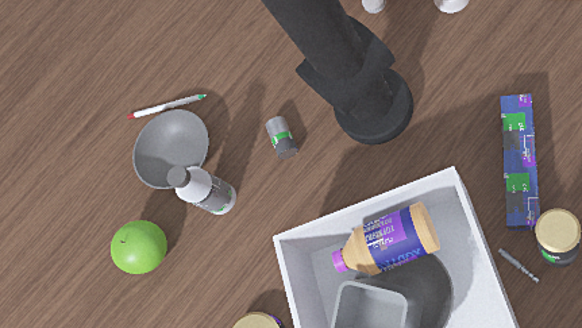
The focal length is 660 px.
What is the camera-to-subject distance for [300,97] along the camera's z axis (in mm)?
1097

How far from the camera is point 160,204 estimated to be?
1.136 meters

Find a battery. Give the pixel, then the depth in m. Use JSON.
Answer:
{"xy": [281, 138], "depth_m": 1.050}

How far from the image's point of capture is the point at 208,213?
109.7cm

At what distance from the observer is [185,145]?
114.8 cm

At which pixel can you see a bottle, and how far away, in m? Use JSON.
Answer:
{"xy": [389, 242], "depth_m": 0.859}

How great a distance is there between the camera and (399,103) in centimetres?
99.0

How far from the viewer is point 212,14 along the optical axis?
3.987 ft

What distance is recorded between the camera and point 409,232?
0.851 m

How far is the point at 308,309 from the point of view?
912mm
